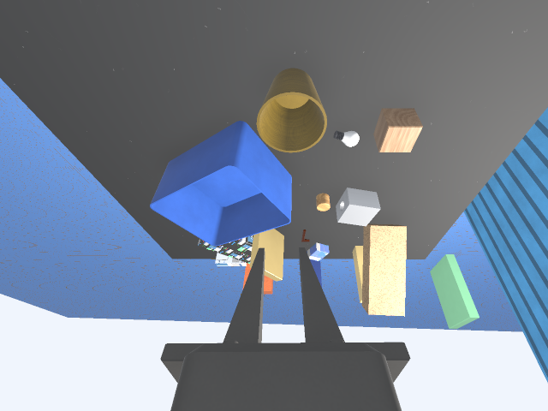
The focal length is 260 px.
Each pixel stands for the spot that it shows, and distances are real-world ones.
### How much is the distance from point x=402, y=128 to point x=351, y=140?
0.070 metres

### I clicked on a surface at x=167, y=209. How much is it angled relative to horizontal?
90°

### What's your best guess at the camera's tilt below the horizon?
37°

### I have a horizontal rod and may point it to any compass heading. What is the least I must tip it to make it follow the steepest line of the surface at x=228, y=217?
90°

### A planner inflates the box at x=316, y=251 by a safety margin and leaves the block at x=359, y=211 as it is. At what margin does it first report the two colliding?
0.159 metres

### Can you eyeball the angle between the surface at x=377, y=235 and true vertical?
37°

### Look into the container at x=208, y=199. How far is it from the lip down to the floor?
0.095 metres

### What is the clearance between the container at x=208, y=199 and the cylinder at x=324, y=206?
0.069 metres

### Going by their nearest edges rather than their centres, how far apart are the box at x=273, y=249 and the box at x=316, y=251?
0.089 metres

